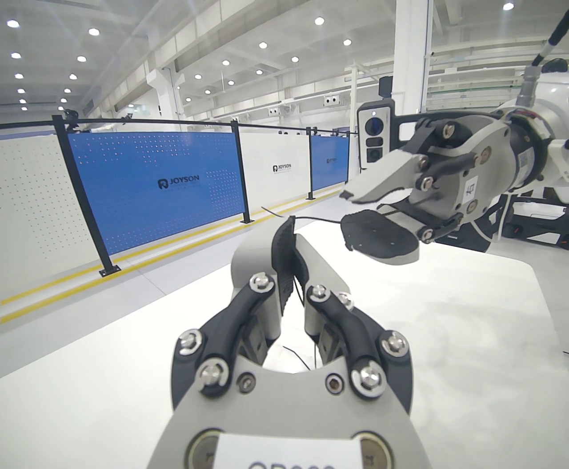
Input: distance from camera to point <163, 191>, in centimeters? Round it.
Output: Looks like 185 cm.
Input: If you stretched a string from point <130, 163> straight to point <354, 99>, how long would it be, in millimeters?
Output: ~4709 mm
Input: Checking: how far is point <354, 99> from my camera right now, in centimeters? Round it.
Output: Depth: 461 cm.
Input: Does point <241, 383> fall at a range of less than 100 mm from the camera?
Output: yes
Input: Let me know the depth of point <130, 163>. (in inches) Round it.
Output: Around 63 in.
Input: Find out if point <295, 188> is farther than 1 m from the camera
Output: yes
